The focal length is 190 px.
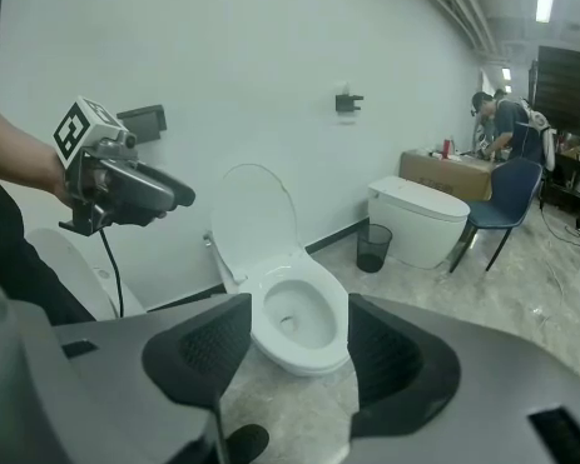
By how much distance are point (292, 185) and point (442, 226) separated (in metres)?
0.939

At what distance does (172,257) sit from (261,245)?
1.751 ft

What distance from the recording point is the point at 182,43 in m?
0.508

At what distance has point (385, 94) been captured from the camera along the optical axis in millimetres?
1147

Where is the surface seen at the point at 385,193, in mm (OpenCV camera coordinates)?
(624, -242, 1143)

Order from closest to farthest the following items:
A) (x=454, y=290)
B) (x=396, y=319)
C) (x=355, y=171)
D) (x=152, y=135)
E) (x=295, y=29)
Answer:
(x=396, y=319) < (x=152, y=135) < (x=295, y=29) < (x=454, y=290) < (x=355, y=171)

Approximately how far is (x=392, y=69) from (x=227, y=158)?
1.488m

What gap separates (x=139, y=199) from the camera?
0.560ft

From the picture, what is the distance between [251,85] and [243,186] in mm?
526

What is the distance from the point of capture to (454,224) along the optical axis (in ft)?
2.933

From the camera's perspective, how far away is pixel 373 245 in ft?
3.674

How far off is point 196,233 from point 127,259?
39.0 centimetres

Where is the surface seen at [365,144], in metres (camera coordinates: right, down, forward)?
(0.567, -0.648, 1.266)

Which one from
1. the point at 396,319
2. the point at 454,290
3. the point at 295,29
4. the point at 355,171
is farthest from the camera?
the point at 355,171

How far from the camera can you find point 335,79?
91.5cm

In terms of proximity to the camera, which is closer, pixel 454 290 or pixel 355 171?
pixel 454 290

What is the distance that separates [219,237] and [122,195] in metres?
0.556

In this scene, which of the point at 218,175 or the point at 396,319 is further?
the point at 218,175

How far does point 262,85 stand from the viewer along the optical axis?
0.764 metres

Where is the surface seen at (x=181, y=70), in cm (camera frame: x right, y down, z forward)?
(-47.8, -66.3, 57.2)

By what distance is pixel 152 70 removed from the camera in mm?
516

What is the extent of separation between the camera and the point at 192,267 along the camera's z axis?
1.028 m

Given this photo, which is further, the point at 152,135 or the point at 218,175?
the point at 218,175
